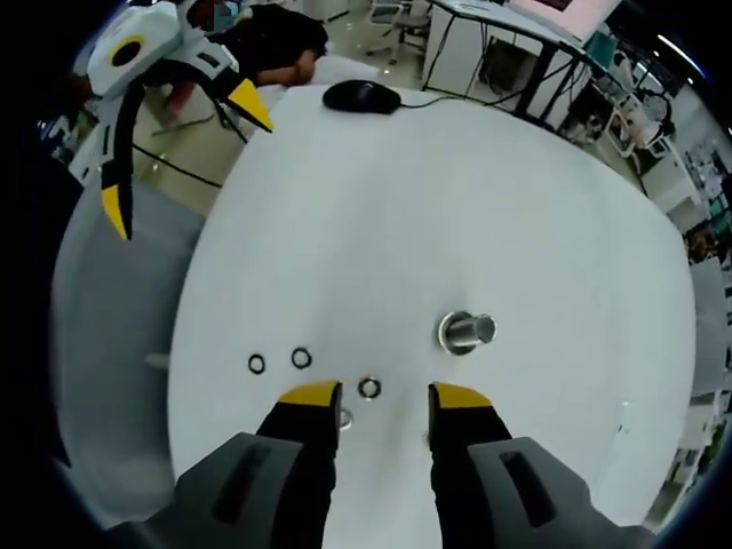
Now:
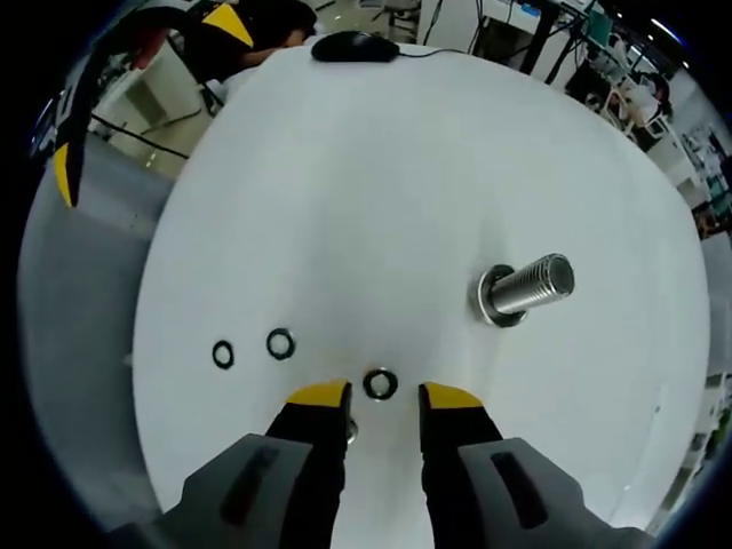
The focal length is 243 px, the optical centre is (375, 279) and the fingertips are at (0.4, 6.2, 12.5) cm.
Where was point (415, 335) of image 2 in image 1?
[395, 357]
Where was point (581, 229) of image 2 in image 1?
[544, 276]
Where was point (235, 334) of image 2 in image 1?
[265, 349]
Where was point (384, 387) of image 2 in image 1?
[371, 390]
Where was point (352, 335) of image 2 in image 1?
[352, 354]
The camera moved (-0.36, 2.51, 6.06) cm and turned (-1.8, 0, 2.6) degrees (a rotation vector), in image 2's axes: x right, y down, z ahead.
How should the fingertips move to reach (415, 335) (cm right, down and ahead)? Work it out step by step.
Same point in image 1: (395, 357)
Lens distortion: small
With the camera's turn undone = (395, 357) rotated by (1.8, 0, -2.6) degrees = (398, 348)
Parallax in x = 398 - 415 = -17 px
Pixels from centre = 398 - 375 = 23 px
Depth = (focal length * move right - pixels from centre * move ahead) / parallax = (243 * (-0.36) - 23 * 6.06) / (-17) = (-87.48 - 139.38) / (-17) = -226.86 / (-17) = 13.3 cm
Right of the camera ≈ 2.3 cm
Down from the camera ≈ 3.2 cm
From the fingertips = (right, down, depth) - fingertips = (2.3, 3.2, 13.3) - (0.4, 6.2, 12.5) = (1.9, -3.0, 0.8) cm
Between the fingers? no
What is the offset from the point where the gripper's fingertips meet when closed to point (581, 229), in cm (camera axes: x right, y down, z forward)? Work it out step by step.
Same point in image 1: (544, 276)
Lens distortion: too large to triangulate
Depth ≈ 15.1 cm
Right of the camera ≈ 17.9 cm
Down from the camera ≈ -4.4 cm
From the fingertips = (right, down, depth) - fingertips = (17.9, -4.4, 15.1) - (0.4, 6.2, 12.5) = (17.5, -10.6, 2.6) cm
Between the fingers? no
